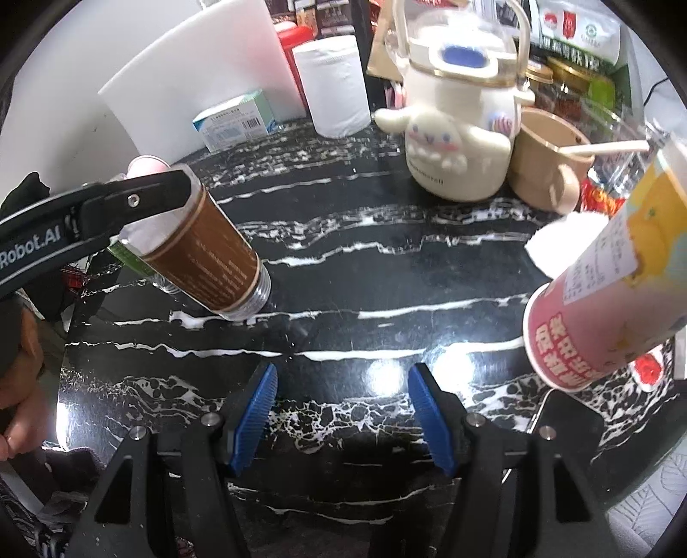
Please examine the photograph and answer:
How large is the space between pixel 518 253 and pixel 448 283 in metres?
0.08

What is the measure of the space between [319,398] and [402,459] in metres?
0.07

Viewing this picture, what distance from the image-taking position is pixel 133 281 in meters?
0.28

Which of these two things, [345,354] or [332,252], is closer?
[345,354]

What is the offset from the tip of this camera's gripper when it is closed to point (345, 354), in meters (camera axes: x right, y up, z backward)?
(0.002, -0.005, -0.055)

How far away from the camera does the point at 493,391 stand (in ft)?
0.49

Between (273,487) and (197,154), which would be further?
(197,154)

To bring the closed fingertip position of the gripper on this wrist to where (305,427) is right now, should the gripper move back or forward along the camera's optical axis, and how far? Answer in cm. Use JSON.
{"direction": "forward", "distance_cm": 3.7}

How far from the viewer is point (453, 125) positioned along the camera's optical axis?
0.14 m

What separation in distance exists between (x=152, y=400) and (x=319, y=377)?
177mm

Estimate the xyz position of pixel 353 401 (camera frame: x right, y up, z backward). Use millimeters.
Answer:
(8, -71, -168)

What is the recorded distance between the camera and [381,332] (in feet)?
0.61

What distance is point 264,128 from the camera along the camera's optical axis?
1.115 feet

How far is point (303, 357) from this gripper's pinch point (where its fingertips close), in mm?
67

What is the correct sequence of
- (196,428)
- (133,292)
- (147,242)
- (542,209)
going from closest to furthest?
(196,428)
(147,242)
(542,209)
(133,292)

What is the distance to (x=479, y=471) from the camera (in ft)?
0.16

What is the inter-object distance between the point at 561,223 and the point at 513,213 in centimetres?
5.5

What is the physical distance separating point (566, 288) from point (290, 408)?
0.645ft

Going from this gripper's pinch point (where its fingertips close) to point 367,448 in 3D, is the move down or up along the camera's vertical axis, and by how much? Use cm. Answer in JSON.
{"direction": "down", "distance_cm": 6.3}

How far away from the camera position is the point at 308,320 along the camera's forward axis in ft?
0.66

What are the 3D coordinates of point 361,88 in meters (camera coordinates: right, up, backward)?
(0.026, 0.267, -0.261)

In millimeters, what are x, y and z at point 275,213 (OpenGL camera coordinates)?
(-69, 87, -261)

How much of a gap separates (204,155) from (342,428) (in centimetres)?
48.0

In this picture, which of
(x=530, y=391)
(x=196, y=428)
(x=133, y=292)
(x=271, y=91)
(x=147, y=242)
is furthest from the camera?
(x=271, y=91)

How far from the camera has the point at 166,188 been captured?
9.6 centimetres

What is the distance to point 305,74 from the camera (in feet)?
0.76

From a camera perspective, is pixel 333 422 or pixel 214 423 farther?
pixel 333 422
